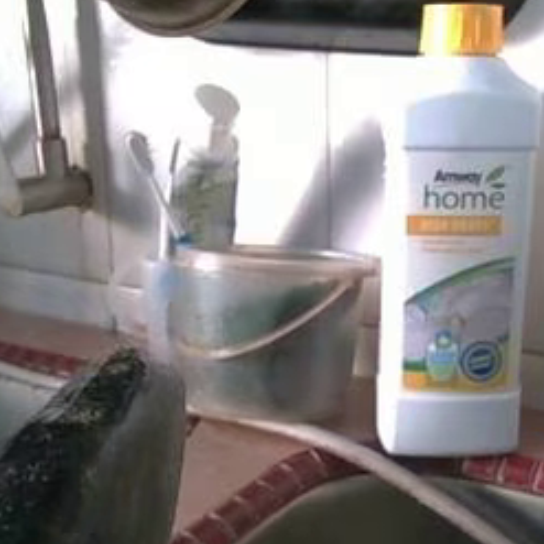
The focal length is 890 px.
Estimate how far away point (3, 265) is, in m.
0.75
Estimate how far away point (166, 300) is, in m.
0.57
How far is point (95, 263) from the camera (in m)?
0.70
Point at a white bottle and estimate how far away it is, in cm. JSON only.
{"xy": [465, 146], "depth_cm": 42.8}
